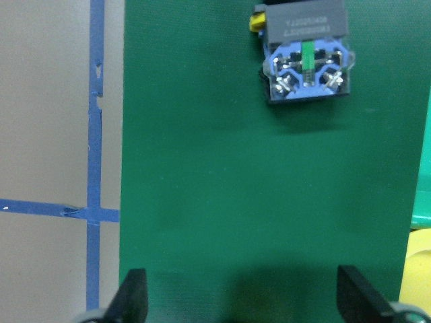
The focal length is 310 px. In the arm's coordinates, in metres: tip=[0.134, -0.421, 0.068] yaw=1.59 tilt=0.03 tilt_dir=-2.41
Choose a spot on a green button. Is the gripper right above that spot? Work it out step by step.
Green button: at (305, 60)
Spot straight below the gripper: (239, 271)
Gap right in the image ≈ 0.028 m
Gap up in the image ≈ 0.101 m
Image right, in the arm's axes = (cos(yaw), sin(yaw)) = (cos(1.59), sin(1.59)) = (-0.019, 1.000)
Image up, in the arm's axes = (-sin(yaw), cos(yaw)) = (-1.000, -0.019)
Move = gap right * image right + gap up * image up = 0.028 * (-0.019, 1.000) + 0.101 * (-1.000, -0.019) = (-0.102, 0.026) m
Target = tip + move = (0.134, -0.421) + (-0.102, 0.026) = (0.032, -0.395) m
Length of the move = sqrt((-0.102)^2 + 0.026^2) = 0.105 m
Lined up (within 0.02 m)? 0.105 >= 0.02, so no
